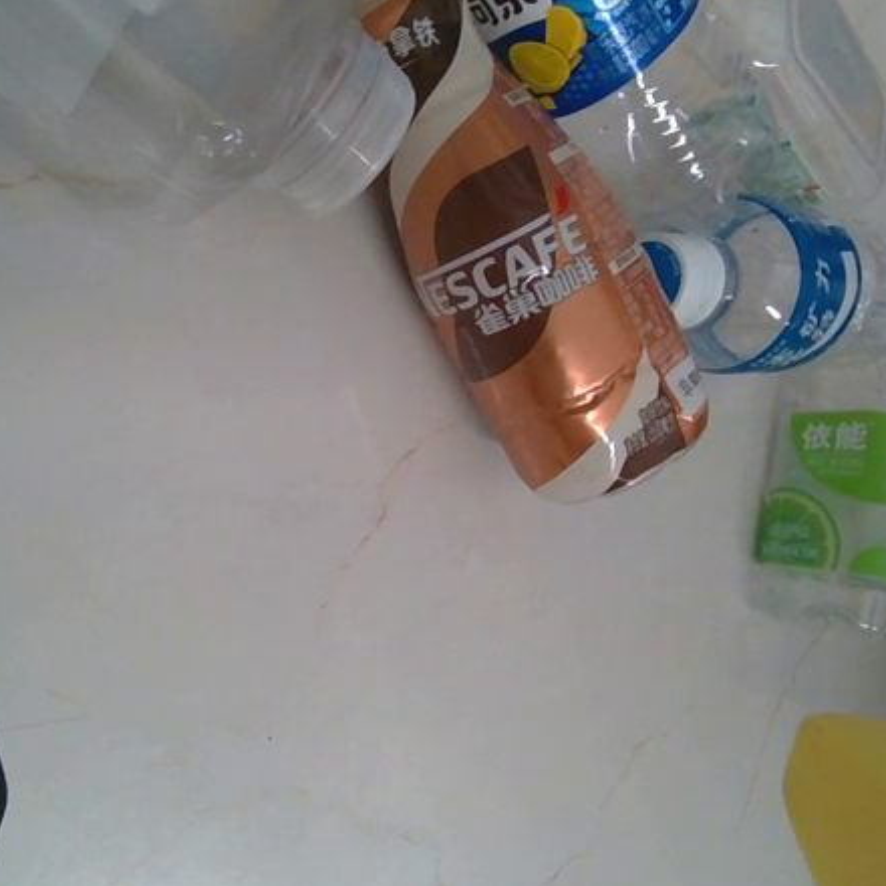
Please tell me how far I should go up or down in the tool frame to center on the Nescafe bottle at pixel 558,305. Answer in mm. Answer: It's 22 mm up in the gripper's frame.
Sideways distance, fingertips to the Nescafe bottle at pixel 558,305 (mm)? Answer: I'd say 42 mm right.
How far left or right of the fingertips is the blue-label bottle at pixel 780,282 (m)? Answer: Just about 0.130 m right.
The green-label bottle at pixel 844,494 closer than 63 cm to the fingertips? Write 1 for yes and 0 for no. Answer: 1
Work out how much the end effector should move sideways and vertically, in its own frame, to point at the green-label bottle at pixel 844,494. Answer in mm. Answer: It's 199 mm right and 88 mm down.
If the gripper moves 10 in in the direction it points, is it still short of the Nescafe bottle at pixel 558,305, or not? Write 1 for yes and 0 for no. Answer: 0
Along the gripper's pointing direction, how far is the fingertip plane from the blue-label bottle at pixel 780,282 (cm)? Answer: 19.1 cm in the pointing direction.
